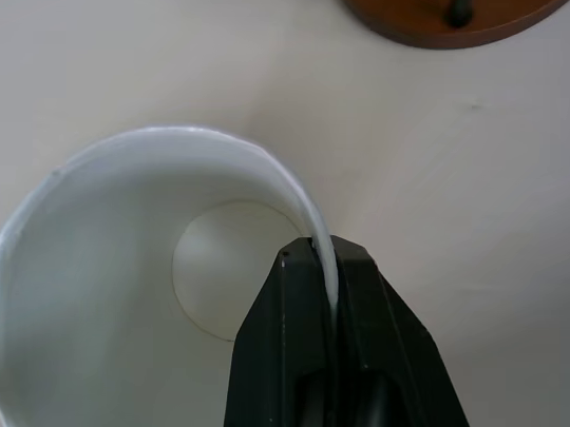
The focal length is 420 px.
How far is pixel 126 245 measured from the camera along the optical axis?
11.5 centimetres

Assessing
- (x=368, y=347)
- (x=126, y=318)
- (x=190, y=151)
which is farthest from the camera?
(x=126, y=318)

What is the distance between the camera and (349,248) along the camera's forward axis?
0.258 feet

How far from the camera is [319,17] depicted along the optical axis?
0.177 m

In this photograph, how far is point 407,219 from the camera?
0.150 metres

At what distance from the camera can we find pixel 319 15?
0.582 ft

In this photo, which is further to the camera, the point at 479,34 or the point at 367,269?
the point at 479,34

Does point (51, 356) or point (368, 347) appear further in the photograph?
point (51, 356)

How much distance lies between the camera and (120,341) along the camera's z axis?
0.109 meters

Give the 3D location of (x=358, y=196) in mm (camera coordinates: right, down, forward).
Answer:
(27, -6, 154)

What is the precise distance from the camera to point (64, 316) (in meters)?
0.090

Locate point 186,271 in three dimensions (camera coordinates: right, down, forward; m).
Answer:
(-0.034, 0.020, 0.144)

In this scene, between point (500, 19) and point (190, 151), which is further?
point (500, 19)

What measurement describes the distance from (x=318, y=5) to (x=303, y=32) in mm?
14

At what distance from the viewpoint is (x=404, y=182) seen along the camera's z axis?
153mm

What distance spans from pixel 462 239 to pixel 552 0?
0.091 m

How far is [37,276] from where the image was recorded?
0.270 ft

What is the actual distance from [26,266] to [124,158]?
0.095 feet

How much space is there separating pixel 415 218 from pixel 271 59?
9.1 cm

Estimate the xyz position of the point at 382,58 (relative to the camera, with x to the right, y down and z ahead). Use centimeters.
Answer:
(3.9, -6.2, 16.6)

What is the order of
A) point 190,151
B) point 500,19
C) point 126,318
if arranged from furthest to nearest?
point 500,19 > point 126,318 > point 190,151
